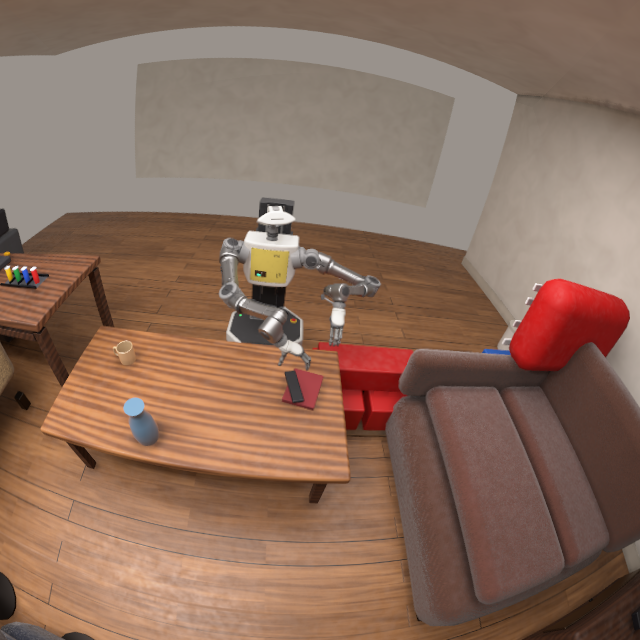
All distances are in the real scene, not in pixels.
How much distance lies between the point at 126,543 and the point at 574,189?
14.253 feet

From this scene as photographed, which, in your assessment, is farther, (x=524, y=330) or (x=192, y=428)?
(x=524, y=330)

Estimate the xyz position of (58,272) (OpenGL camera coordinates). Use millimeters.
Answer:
(-1562, 284, -1410)

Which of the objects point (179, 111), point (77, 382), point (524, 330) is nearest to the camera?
point (77, 382)

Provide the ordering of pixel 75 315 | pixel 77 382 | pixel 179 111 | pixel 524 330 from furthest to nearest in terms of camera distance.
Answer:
pixel 179 111 > pixel 75 315 > pixel 524 330 > pixel 77 382

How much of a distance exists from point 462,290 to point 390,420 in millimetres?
2565

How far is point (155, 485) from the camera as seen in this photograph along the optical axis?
1.39 meters

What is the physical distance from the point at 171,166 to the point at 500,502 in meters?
7.58

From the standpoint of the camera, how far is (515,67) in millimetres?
1869

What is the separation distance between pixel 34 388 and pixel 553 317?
3.38 m

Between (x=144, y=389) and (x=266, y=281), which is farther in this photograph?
(x=266, y=281)

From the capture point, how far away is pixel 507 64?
1887 millimetres

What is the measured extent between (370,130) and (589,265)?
5143 mm

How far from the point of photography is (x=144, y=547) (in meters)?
1.10

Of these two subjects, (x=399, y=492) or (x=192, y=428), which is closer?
(x=192, y=428)

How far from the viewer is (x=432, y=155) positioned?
19.535ft

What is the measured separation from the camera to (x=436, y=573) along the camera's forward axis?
3.206 feet

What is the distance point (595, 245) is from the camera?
6.511 feet

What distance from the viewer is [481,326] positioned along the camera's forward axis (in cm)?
311.8

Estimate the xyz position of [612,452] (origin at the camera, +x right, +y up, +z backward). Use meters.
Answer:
(1.556, -0.705, -1.049)

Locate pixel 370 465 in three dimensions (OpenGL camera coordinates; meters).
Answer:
(0.302, -0.869, -1.727)

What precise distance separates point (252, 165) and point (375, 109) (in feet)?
9.31

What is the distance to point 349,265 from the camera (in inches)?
144.99
